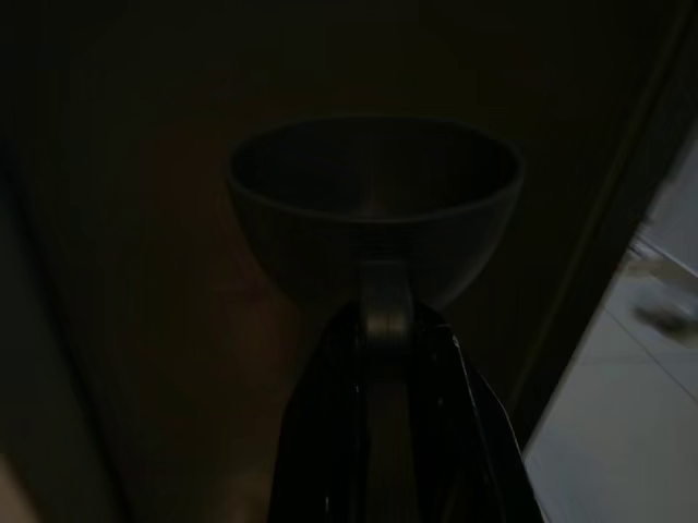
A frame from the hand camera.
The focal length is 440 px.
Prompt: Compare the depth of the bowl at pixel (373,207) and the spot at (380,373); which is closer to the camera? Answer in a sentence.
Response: Between the bowl at pixel (373,207) and the spot at (380,373), the lens is nearest to the spot at (380,373).

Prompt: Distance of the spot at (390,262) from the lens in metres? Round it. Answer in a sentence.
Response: From where the picture was taken, the spot at (390,262) is about 0.11 meters away.

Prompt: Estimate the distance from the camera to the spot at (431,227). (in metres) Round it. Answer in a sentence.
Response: The distance between the lens and the spot at (431,227) is 0.10 meters.

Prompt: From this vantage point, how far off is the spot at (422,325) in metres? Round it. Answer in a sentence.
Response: The depth at the spot at (422,325) is 0.09 meters.

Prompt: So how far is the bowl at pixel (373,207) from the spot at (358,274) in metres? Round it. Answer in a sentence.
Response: The bowl at pixel (373,207) and the spot at (358,274) are 0.09 meters apart.

